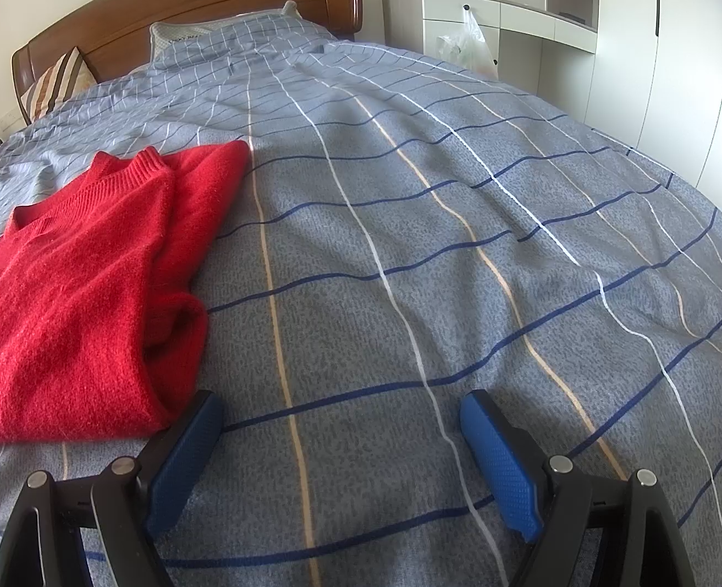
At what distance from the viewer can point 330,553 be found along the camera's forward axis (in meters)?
0.06

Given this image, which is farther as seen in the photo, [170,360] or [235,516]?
[170,360]

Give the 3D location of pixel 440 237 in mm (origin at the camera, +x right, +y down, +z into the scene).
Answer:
(38, -26, 155)

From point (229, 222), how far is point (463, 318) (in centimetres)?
12.7

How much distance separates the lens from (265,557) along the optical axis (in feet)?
0.20

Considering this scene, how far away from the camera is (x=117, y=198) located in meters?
0.18

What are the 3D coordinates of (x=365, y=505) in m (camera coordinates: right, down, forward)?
(0.002, 0.052, 0.072)

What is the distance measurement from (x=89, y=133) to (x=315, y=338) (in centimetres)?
76.3

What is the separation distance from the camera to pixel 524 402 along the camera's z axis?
0.298ft

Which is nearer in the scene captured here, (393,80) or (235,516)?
(235,516)

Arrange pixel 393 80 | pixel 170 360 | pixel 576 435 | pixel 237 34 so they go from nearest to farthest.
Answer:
pixel 576 435 → pixel 170 360 → pixel 393 80 → pixel 237 34

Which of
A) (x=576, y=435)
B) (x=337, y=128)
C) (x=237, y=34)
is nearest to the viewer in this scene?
(x=576, y=435)

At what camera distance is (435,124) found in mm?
231

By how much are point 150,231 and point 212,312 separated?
0.05 metres

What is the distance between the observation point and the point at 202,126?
29.7cm

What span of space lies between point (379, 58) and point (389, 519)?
593 millimetres

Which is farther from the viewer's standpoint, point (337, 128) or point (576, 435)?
point (337, 128)

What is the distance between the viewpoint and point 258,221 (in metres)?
0.17

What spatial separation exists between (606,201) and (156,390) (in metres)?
0.25

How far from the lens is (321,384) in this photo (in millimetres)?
102

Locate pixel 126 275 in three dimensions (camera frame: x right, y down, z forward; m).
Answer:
(-0.088, -0.007, 0.106)

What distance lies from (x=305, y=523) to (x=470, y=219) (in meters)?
0.15

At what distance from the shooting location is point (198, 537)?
2.49 inches
